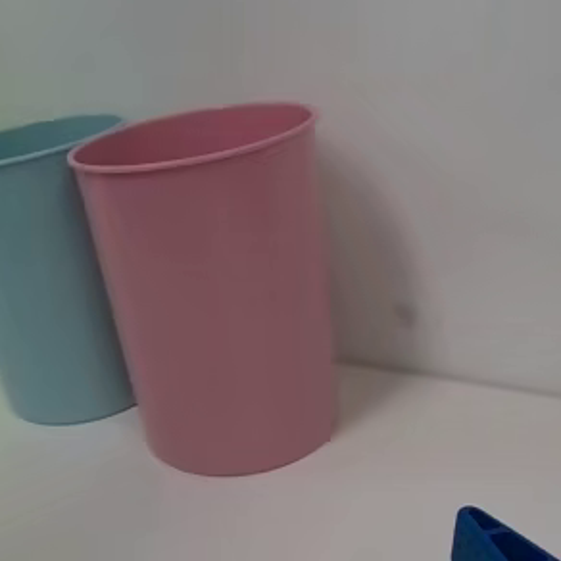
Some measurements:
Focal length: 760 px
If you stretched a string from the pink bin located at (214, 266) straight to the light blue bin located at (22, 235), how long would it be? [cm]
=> 17.0 centimetres.
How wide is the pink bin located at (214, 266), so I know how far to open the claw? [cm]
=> 14.4 centimetres.
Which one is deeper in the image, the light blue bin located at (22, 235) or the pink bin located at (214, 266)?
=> The light blue bin.
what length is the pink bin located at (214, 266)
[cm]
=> 26.7 centimetres.
